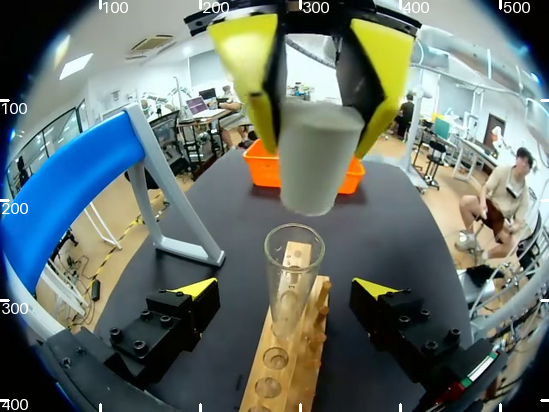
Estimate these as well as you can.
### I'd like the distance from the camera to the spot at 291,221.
I'd estimate 370mm.

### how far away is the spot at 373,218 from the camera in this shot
Close to 373mm.

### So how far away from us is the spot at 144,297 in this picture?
That's 226mm.

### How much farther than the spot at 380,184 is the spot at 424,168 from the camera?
The spot at 424,168 sits 1886mm further back.

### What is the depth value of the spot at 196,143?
1755mm from the camera.

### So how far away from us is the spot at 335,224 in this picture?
Estimated at 363mm.

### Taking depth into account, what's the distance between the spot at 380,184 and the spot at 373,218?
169mm

